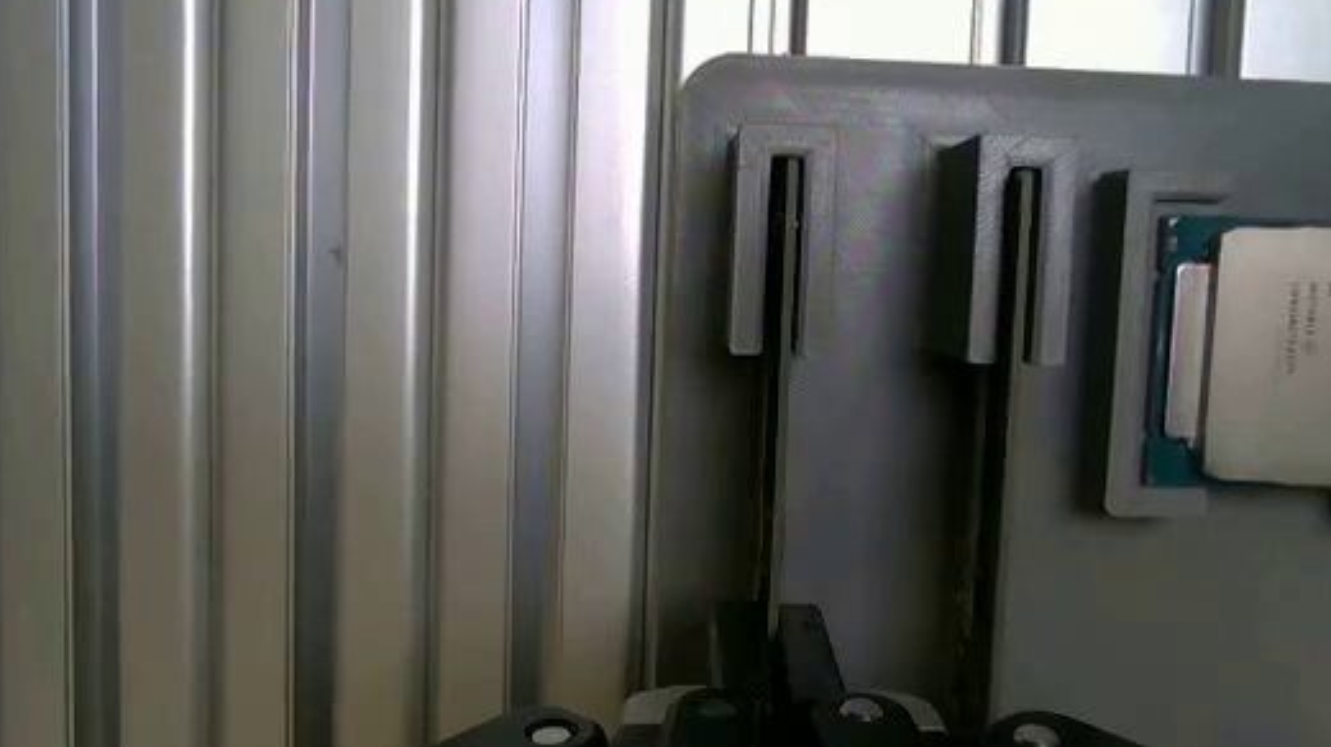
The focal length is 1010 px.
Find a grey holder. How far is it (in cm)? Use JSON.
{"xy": [892, 489], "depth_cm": 17.7}
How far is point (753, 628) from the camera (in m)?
0.144
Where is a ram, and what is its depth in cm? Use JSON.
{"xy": [771, 464], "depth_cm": 16.7}
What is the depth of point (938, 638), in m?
0.178
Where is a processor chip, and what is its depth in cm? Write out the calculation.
Location: (1316, 351)
Opposite edges: (1313, 487), (1330, 230)
Apparent size = √((1330 - 1313)² + (487 - 230)²) = 258 px
Physical size ≈ 4.2 cm
Distance from the camera = focal length · physical size / apparent size = 1010 · 4.2 / 258 = 16.4 cm
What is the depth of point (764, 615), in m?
0.150
